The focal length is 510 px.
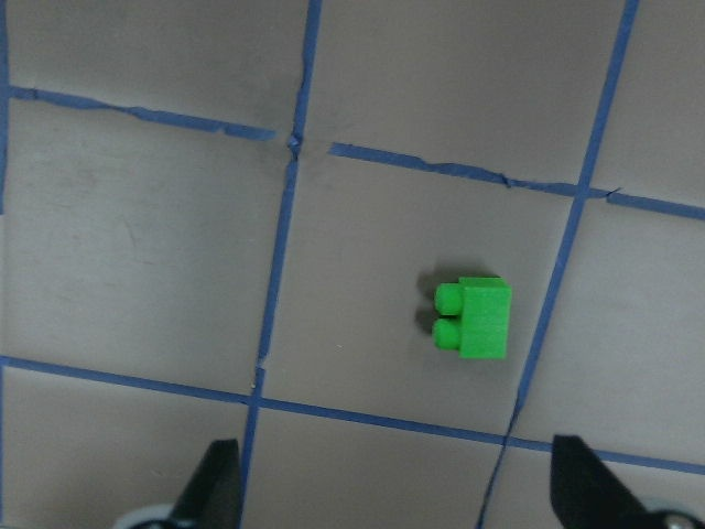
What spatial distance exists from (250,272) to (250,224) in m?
0.043

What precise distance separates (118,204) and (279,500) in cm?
31.6

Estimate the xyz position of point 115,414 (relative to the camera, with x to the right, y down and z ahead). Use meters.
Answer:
(-0.224, 0.140, 0.479)

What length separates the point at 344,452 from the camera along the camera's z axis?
1.592ft

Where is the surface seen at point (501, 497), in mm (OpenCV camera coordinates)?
(144, 225, 496)

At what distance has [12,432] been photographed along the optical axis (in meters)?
0.485

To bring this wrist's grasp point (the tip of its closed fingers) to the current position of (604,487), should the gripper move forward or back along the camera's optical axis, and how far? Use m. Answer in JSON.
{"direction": "back", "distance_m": 0.045}

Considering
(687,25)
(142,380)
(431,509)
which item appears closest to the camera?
(687,25)

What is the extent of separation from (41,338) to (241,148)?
0.255 metres

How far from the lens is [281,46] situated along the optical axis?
1.294 feet

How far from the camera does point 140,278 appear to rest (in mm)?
444

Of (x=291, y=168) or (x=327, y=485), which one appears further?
(x=327, y=485)

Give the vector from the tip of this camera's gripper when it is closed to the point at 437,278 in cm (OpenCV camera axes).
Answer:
(6.0, -4.7, 28.0)

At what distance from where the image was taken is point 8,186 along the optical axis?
42.5cm

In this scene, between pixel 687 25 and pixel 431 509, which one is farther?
pixel 431 509

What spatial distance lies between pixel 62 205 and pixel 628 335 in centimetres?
50.1

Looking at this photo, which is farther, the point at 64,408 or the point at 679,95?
the point at 64,408

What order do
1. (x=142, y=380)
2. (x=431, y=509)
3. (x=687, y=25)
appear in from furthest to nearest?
(x=431, y=509) > (x=142, y=380) > (x=687, y=25)

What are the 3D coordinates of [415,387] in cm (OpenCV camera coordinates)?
(5.6, 11.0, 46.7)

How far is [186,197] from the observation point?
1.397 feet

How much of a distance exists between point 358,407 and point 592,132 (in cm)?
30.8

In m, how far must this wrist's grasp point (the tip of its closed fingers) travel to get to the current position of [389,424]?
0.330

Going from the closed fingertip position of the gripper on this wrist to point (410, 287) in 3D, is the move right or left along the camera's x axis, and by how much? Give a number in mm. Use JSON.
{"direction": "right", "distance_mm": 37}

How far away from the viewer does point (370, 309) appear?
448mm

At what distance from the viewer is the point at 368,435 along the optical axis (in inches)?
18.92

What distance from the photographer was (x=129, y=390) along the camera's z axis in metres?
0.473

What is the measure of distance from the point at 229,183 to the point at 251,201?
23 mm
